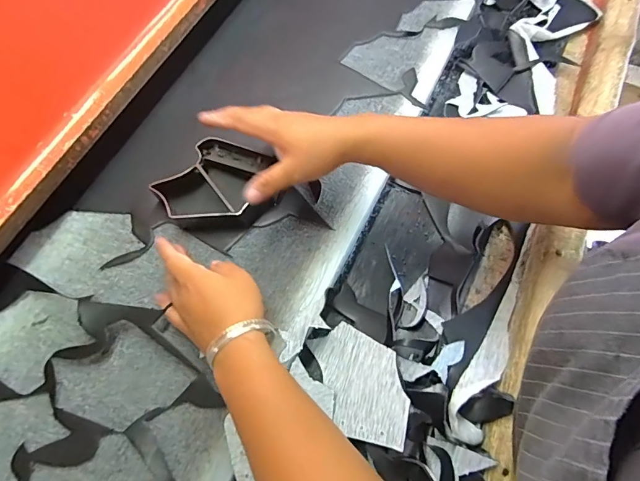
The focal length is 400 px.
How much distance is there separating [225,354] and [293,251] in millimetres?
155

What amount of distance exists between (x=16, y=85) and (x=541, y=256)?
1.868ft

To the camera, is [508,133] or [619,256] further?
[508,133]

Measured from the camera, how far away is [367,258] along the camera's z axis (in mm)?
499

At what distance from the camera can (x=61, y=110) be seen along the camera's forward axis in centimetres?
44.8

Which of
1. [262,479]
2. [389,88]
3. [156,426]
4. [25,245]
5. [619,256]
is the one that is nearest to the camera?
[619,256]

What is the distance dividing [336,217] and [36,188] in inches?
12.87

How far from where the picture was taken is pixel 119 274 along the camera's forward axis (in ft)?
1.497

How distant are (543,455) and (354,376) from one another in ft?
0.633

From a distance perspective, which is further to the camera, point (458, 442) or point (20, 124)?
point (20, 124)

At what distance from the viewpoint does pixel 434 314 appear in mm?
449

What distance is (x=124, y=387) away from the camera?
0.410 m

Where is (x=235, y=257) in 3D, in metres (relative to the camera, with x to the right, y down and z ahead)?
(-0.097, 0.019, 0.462)

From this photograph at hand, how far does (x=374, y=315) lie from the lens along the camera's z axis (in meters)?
0.460

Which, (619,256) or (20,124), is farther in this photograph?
(20,124)

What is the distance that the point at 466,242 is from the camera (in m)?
0.490

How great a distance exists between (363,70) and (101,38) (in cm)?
32.9

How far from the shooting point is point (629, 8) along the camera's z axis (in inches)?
22.55

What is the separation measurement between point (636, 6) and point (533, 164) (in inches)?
17.38

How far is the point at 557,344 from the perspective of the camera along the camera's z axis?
26.4cm

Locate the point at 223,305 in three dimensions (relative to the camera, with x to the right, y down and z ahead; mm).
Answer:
(-86, 58, 362)

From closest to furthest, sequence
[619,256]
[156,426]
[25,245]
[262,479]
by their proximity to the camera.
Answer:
[619,256]
[262,479]
[156,426]
[25,245]

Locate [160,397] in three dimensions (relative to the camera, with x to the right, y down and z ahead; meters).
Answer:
(-0.161, 0.157, 0.405)
